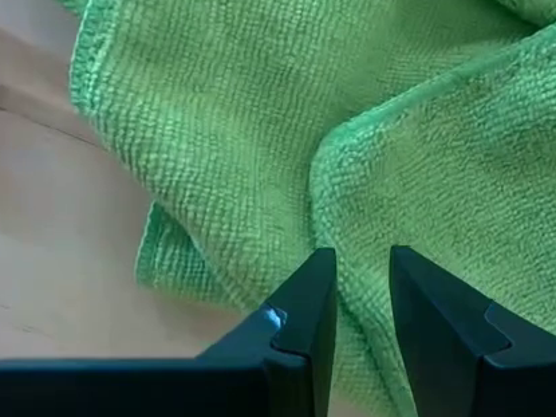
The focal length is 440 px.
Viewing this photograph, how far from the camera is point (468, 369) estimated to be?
63mm

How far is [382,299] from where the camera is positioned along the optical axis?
0.407 feet

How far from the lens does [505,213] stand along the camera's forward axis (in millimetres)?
125

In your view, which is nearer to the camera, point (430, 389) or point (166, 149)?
point (430, 389)

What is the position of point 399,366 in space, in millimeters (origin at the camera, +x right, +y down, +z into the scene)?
(36, 46, 125)

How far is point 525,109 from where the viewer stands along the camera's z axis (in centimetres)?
11.3

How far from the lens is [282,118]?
0.12 metres

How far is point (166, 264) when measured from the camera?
0.13 m

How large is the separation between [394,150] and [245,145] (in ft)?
0.14

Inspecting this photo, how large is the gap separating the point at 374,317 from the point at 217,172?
2.36 inches

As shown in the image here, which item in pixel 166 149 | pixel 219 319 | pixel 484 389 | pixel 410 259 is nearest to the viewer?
pixel 484 389

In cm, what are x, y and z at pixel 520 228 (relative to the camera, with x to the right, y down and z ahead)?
(7.4, 0.6, 12.5)

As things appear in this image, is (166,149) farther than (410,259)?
Yes

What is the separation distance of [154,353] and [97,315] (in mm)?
22

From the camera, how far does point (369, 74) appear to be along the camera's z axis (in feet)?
0.41

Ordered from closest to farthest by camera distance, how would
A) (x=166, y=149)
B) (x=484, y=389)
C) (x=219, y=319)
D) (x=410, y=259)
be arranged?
(x=484, y=389)
(x=410, y=259)
(x=166, y=149)
(x=219, y=319)

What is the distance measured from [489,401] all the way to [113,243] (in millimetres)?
124

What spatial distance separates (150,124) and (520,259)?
0.11 meters

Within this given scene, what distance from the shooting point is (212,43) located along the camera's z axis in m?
0.12

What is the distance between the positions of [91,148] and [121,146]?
0.04 m

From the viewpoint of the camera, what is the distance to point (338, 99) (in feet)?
0.41

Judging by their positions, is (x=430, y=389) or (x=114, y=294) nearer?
(x=430, y=389)

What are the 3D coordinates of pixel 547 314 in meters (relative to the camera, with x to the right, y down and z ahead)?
(0.084, 0.033, 0.128)
